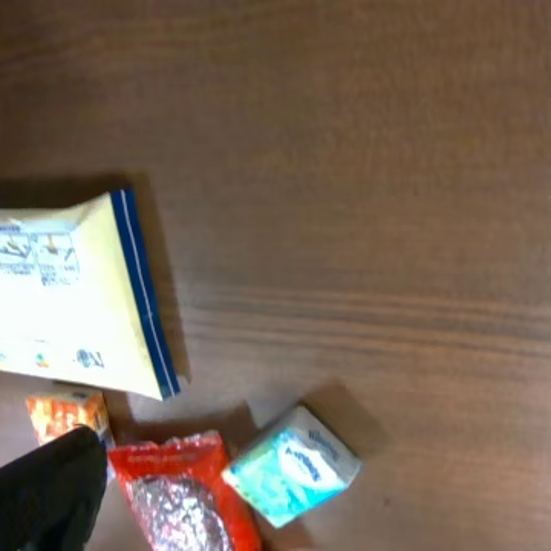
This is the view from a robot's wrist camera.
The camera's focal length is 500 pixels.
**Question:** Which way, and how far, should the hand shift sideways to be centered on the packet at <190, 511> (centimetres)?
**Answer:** 10.2 cm to the left, approximately.

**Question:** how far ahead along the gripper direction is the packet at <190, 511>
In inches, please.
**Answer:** About 6.4 in.

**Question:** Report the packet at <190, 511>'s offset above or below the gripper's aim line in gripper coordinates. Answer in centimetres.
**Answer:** The gripper should go 21.1 cm down.

